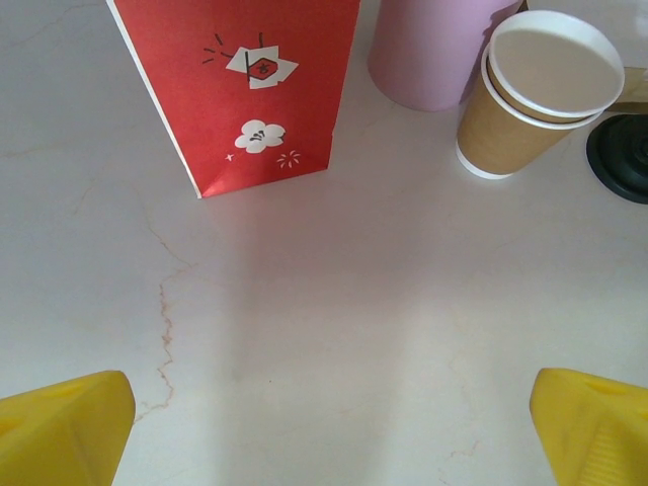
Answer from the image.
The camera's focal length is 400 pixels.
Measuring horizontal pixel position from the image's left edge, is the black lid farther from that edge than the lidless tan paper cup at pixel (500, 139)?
yes

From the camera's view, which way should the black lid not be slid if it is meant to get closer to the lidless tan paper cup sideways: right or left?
right

